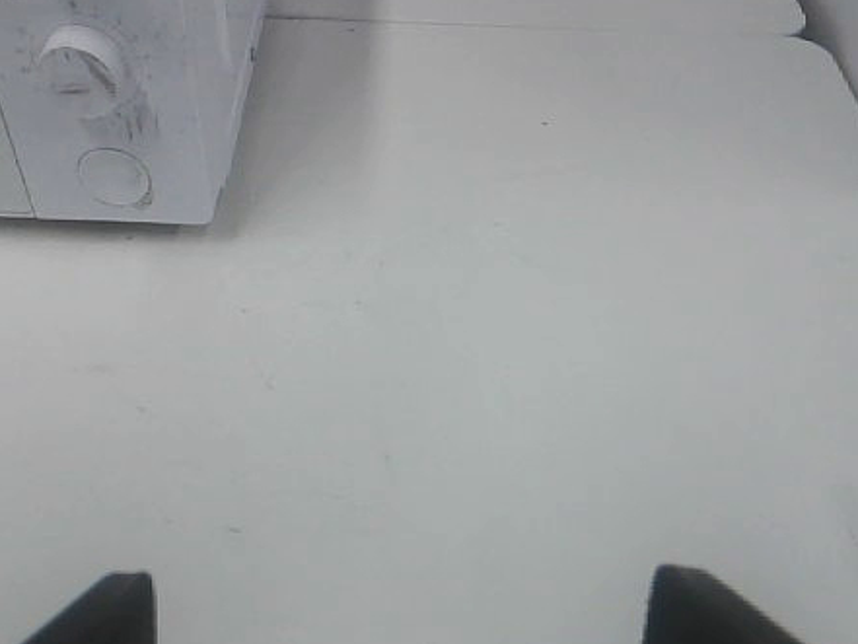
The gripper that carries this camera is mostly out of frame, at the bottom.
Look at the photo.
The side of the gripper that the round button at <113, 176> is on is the left.
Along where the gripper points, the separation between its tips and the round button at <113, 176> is 39.9 centimeters.
